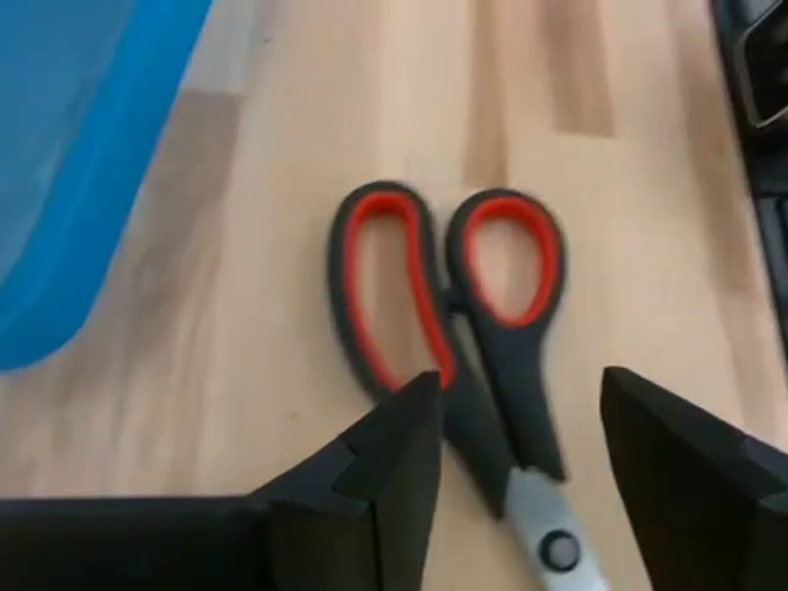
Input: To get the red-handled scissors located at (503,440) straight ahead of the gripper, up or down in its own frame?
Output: Down.
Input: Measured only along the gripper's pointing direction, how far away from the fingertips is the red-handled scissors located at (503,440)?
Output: 0.034 meters.
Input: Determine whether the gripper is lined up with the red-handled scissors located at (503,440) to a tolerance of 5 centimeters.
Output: Yes.
